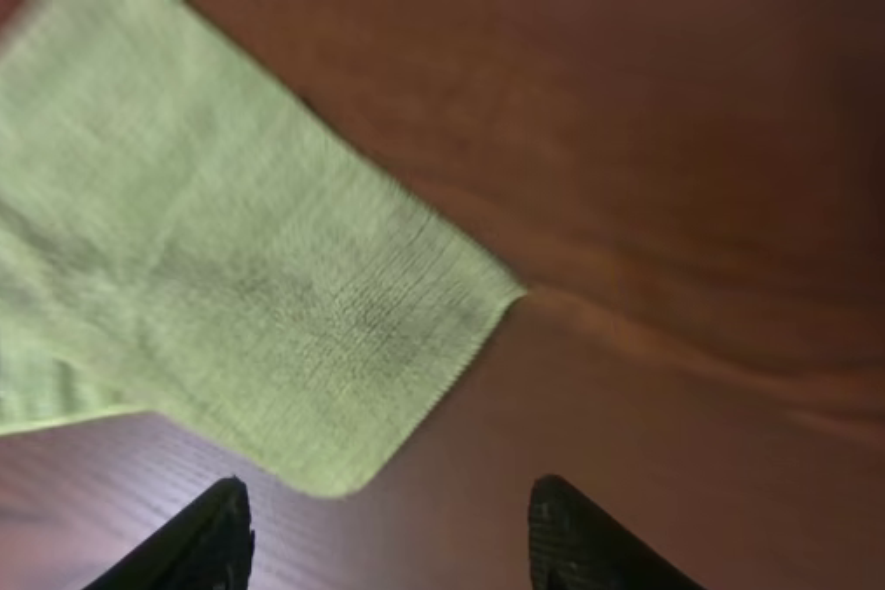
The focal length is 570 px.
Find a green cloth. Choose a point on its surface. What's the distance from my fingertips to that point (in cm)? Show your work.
Where the fingertips would meet: pixel (381, 519), depth ≈ 9.5 cm
Green cloth: pixel (161, 255), depth ≈ 28.7 cm
Ahead = object depth - fingertip depth = 28.7 - 9.5 = 19.2 cm
Right of the fingertips ≈ -11.2 cm
Down from the fingertips ≈ -6.3 cm
Straight-line distance = √(ahead² + right² + down²) = √(19.2² + (-11.2)² + (-6.3)²) = 23.1 cm
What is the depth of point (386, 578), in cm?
27.2
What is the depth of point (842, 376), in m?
0.250
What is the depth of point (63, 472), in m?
0.296
